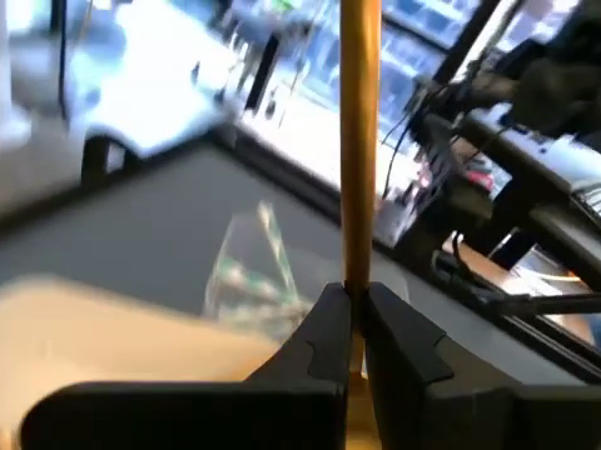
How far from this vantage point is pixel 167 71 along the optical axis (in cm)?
277.1

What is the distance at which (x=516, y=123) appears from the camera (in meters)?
0.380

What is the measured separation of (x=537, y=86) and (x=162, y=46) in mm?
3194

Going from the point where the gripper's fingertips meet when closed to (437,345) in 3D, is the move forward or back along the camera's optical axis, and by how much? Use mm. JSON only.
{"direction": "back", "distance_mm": 40}

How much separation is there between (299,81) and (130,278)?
10.257 ft

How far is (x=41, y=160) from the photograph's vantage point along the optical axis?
1.671m

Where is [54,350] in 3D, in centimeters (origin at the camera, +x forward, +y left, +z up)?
(29.1, 17.4, -8.9)

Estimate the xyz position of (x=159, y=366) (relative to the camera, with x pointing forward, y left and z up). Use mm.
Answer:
(298, 103, -104)

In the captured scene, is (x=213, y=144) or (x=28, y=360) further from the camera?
(x=213, y=144)

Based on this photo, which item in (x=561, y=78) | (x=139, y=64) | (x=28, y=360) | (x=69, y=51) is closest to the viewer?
(x=28, y=360)

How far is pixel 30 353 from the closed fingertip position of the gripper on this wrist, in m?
0.273

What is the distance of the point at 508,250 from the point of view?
891 millimetres

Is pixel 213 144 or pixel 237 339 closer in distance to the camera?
pixel 237 339

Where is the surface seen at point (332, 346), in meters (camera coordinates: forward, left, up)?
(0.069, -0.006, -0.021)

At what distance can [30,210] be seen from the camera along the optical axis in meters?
0.398

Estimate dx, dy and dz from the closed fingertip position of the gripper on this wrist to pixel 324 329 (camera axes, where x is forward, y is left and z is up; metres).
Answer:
(-0.032, 0.010, 0.000)

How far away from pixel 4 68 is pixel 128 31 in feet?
5.537

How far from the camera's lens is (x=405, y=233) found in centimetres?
59.0

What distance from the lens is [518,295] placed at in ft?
1.853

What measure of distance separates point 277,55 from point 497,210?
59.66 inches

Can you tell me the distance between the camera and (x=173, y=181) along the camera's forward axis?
53.4cm

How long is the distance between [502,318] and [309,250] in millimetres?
299

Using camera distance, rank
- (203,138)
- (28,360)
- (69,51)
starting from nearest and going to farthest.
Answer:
(28,360), (203,138), (69,51)

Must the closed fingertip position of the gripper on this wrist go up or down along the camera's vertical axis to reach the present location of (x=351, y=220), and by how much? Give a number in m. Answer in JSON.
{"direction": "up", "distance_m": 0.021}

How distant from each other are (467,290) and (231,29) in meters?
2.677

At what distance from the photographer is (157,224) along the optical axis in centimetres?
46.6

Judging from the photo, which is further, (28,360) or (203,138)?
(203,138)
